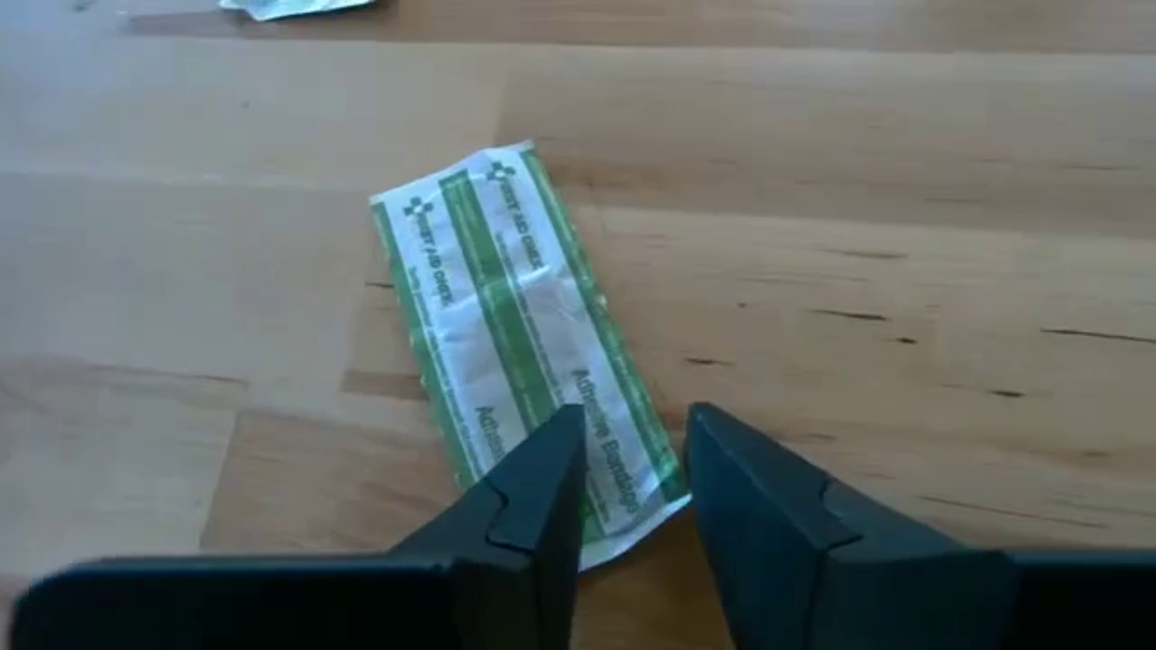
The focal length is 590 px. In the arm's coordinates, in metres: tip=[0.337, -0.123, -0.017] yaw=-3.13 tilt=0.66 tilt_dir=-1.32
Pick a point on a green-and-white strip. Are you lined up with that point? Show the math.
Green-and-white strip: at (524, 343)
Spot straight below the gripper: (644, 424)
Gap right in the image ≈ -0.023 m
Gap up in the image ≈ 0.016 m
Image right, in the arm's axes = (cos(yaw), sin(yaw)) = (cos(-3.13), sin(-3.13)) = (-1.000, -0.012)
Image up, in the arm's axes = (-sin(yaw), cos(yaw)) = (0.012, -1.000)
Move = gap right * image right + gap up * image up = -0.023 * (-1.000, -0.012) + 0.016 * (0.012, -1.000) = (0.023, -0.016) m
New position = tip + move = (0.337, -0.123) + (0.023, -0.016) = (0.360, -0.139) m
Length of the move = sqrt(0.023^2 + (-0.016)^2) = 0.028 m
Lined up (within 0.02 m)? 0.028 >= 0.02, so no
